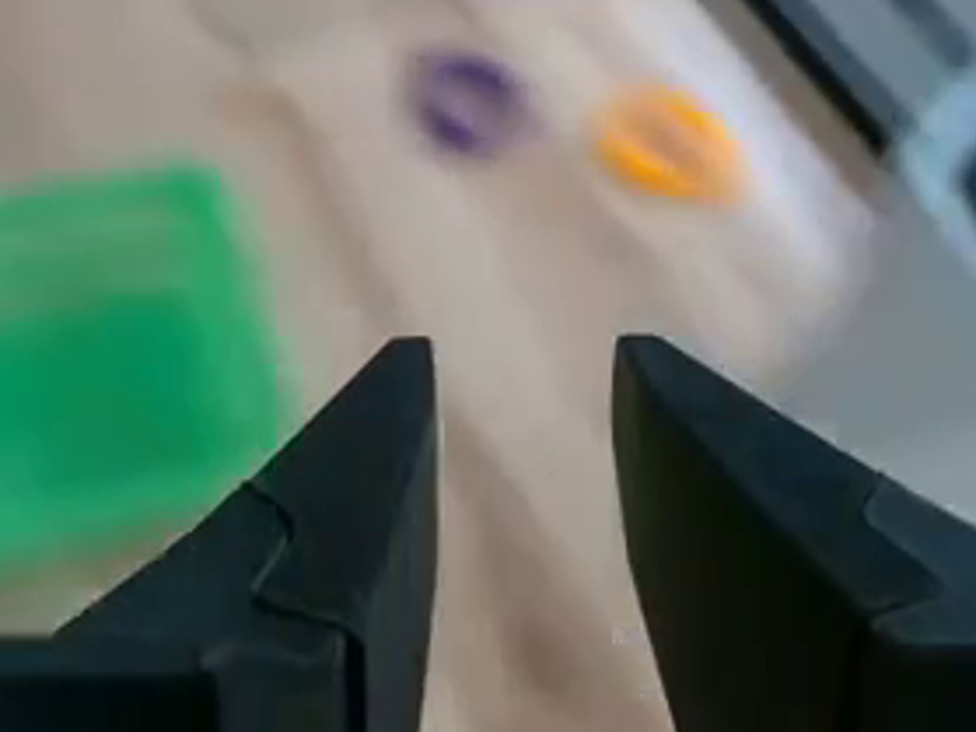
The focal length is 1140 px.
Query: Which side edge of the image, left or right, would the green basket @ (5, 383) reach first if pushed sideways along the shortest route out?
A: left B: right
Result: A
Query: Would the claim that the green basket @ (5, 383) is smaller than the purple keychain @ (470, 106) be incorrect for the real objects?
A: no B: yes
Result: B
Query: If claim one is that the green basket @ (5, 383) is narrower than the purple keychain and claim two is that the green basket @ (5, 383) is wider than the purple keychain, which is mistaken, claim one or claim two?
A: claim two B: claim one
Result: B
